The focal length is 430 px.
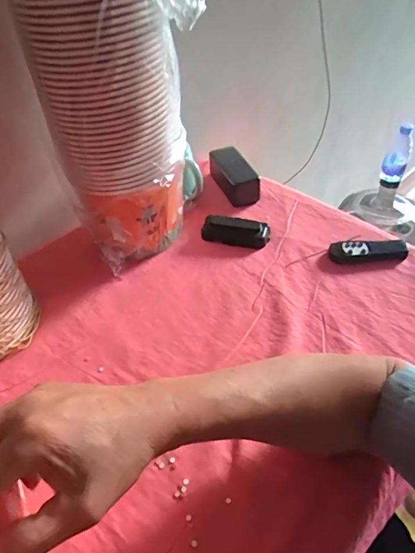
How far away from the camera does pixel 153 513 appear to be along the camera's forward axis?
0.420 metres

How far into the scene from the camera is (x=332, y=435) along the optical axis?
394 millimetres

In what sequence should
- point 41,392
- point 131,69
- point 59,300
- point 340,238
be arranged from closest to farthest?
point 41,392 → point 131,69 → point 59,300 → point 340,238

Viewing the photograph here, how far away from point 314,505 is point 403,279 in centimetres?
35.6

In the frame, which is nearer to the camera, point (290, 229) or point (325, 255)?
point (325, 255)

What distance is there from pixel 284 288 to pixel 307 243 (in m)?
0.115

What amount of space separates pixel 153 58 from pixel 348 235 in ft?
1.296

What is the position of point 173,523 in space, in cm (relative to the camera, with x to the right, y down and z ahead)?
(-3.2, 23.4, 41.1)

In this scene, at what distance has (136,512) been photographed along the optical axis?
0.421 meters

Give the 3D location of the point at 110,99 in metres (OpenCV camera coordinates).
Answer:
(-0.118, -0.214, 0.523)

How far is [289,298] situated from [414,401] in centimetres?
26.3

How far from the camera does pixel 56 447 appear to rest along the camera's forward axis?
25.8 cm

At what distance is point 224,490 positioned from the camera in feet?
1.416

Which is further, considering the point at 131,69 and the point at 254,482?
the point at 131,69

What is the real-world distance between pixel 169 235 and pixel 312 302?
0.247 m

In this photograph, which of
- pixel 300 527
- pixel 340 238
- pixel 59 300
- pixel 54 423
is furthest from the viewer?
pixel 340 238

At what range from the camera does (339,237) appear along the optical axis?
69.6 centimetres

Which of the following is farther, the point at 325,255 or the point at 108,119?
the point at 325,255

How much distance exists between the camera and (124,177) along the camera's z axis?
567 millimetres

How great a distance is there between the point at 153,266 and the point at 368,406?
1.259 feet

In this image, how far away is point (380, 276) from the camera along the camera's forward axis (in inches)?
25.04

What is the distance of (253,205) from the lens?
2.542 ft

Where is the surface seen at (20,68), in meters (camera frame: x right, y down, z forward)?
(-0.227, -0.252, 0.524)
